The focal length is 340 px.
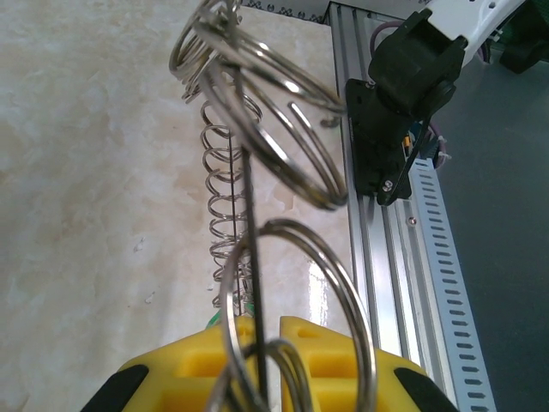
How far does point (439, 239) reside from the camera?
0.396 m

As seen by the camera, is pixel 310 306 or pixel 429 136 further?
pixel 429 136

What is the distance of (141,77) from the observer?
1.395 ft

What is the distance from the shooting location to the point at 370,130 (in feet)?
1.383

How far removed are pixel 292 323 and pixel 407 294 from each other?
12.14 inches

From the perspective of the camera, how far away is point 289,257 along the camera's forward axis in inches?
13.58

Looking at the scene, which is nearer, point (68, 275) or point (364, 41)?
point (68, 275)

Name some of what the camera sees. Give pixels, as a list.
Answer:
- thin plate [250, 224]

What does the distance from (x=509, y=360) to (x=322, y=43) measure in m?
0.495

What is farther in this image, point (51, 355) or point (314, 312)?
point (314, 312)

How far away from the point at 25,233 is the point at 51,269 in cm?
4.4

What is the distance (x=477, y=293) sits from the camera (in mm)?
370

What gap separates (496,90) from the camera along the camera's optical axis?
57.9 cm

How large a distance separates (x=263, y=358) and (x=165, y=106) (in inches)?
15.54

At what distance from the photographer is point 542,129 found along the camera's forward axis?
548 millimetres

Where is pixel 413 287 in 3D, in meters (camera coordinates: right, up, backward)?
(0.155, -0.083, -0.358)

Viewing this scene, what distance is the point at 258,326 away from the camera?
8.2cm

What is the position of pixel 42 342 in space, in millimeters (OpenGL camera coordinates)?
(-179, -106, -264)
